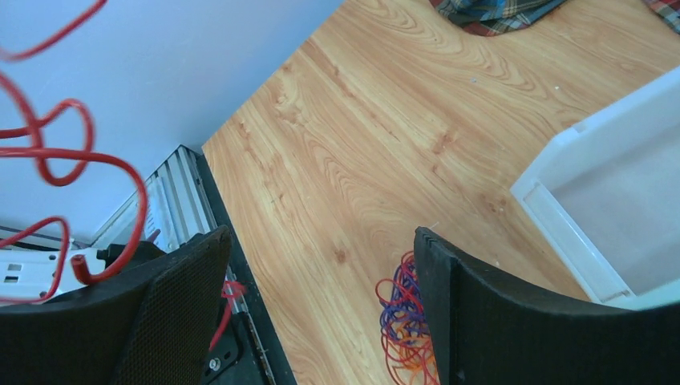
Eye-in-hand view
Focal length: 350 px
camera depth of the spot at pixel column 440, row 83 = 406 millimetres
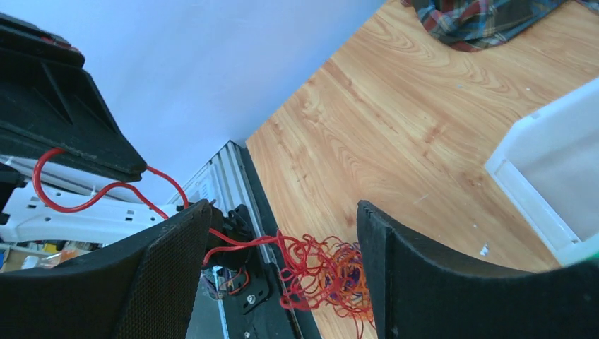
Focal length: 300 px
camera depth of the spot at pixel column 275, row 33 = 627 millimetres
